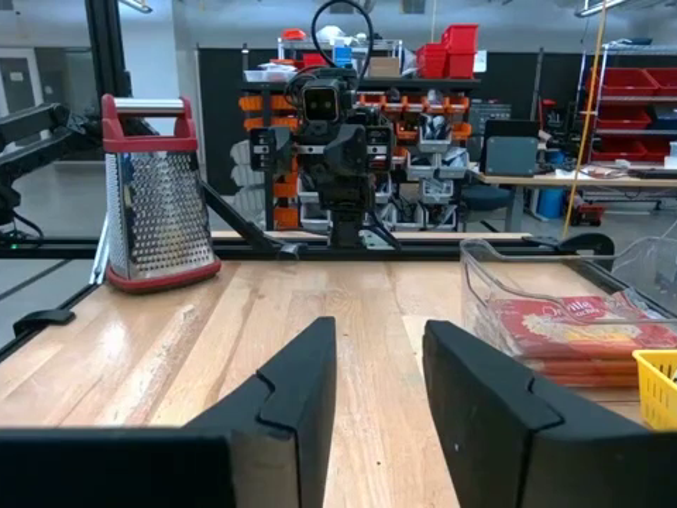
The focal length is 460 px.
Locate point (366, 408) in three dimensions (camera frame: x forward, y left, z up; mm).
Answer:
(354, -21, -120)

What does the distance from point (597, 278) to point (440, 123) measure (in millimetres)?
1883

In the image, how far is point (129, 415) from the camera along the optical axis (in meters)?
0.33

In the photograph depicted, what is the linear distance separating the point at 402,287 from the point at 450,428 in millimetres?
482

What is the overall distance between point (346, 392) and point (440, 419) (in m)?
0.29

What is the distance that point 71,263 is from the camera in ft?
2.15

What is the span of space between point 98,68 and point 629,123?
10.505 ft

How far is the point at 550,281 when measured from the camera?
23.78 inches

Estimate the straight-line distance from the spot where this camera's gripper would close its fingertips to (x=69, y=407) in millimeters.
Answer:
329

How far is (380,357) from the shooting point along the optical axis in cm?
42.0

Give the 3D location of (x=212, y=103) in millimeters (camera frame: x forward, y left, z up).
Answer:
(3663, 1018, 1209)

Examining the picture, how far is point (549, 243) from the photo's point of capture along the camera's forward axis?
74.8 centimetres

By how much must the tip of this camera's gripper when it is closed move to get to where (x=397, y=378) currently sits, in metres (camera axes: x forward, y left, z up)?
(0.281, -0.041, -0.088)

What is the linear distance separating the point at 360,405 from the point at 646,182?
2.45m

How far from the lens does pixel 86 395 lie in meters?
0.35

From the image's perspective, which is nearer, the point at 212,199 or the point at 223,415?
the point at 223,415

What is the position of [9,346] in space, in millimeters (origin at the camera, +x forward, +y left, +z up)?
(412, 302, -85)

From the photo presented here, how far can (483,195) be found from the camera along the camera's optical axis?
8.586 ft

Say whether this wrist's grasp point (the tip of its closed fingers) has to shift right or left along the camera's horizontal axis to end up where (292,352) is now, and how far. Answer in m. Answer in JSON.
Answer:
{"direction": "left", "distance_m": 0.018}

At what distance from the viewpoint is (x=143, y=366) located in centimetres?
39.2

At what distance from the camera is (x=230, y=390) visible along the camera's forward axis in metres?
0.37

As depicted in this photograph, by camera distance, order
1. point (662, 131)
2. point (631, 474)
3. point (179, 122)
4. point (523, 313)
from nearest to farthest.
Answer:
1. point (631, 474)
2. point (523, 313)
3. point (179, 122)
4. point (662, 131)

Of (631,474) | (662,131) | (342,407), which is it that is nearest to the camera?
(631,474)

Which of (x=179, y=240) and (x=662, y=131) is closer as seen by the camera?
(x=179, y=240)

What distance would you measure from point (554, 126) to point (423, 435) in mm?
3376

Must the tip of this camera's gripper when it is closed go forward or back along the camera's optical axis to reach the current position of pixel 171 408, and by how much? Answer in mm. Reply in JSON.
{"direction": "forward", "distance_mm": 234}

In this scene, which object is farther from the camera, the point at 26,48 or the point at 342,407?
the point at 26,48
